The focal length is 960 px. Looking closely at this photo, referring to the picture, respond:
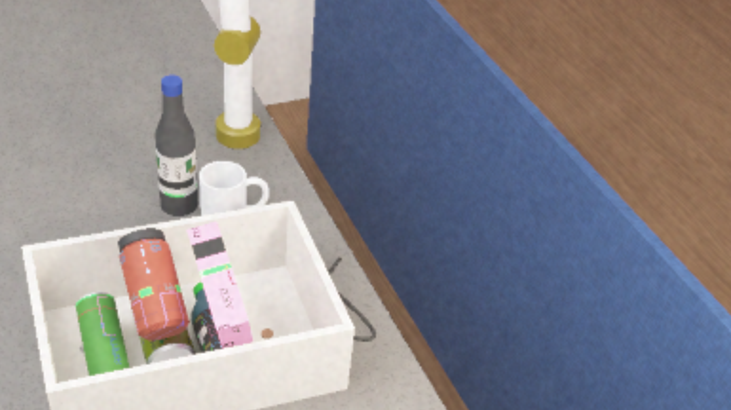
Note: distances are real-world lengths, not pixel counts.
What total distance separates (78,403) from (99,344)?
0.379ft

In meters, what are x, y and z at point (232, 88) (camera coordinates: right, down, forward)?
(-0.223, -0.192, 1.599)

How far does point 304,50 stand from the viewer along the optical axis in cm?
278.3

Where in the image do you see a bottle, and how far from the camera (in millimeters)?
(175, 152), 1433 millimeters

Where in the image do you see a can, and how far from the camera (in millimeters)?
(101, 333), 1214 millimeters

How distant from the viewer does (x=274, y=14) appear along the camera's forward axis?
2668 mm

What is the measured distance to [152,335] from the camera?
1187mm

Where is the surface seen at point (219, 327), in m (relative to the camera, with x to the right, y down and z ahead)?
(-0.177, 0.147, 1.132)

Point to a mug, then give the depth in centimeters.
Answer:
[228, 196], 143.4 centimeters

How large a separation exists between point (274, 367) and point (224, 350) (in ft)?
0.245

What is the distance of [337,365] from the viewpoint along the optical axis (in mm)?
1232

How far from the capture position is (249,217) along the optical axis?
135.5 centimetres

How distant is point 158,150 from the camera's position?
1.444 meters

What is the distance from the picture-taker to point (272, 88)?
2.818m

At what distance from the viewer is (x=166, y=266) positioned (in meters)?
1.202

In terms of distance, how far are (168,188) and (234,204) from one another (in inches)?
4.50

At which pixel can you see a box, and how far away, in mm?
[221, 285], 1166 mm

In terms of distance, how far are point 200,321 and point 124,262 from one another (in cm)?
13.7
